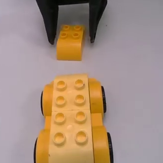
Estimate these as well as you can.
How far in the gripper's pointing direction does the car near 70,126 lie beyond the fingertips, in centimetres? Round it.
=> about 4 cm
